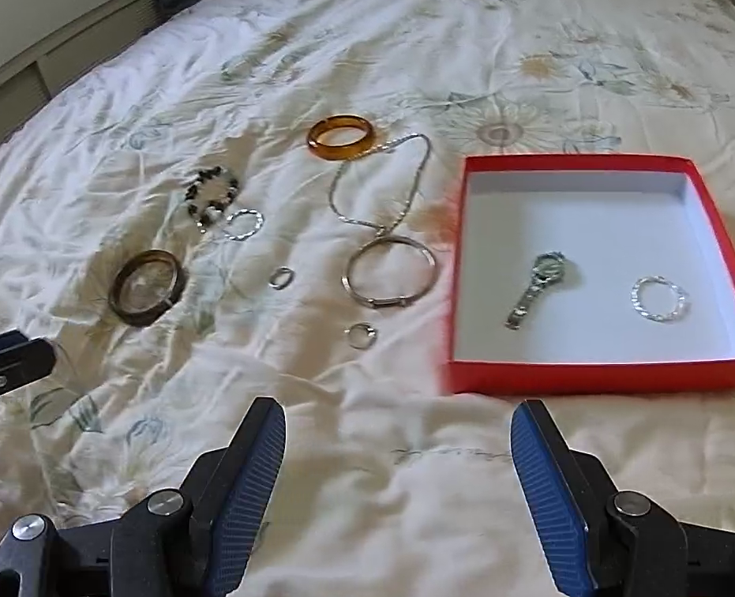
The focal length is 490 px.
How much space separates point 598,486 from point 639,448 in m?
0.208

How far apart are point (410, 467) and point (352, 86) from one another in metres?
0.502

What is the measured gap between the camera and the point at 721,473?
0.714 feet

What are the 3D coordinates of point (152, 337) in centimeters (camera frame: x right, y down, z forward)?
(-17.5, 3.2, 36.9)

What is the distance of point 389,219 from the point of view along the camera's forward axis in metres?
0.412

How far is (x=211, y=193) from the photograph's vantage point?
479 millimetres

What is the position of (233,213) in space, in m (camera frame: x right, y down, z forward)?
(-0.133, -0.083, 0.463)

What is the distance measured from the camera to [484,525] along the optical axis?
0.759 ft

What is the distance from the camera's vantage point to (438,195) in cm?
41.6

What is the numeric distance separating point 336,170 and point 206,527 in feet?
1.445

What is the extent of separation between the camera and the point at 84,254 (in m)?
0.413

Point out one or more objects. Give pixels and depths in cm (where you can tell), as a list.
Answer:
- red box (604, 372): 25.4 cm
- silver chain necklace (386, 186)
- bed (386, 77): 61.2 cm
- wristwatch (535, 289): 33.8 cm
- amber bangle (343, 137)
- dark beaded bracelet (212, 199)

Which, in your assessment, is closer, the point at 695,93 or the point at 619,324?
the point at 619,324

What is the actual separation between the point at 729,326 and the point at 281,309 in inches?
13.01

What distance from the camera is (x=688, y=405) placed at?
0.827 feet

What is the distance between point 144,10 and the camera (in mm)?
1691

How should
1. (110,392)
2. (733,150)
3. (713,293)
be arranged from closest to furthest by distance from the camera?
(713,293) < (110,392) < (733,150)
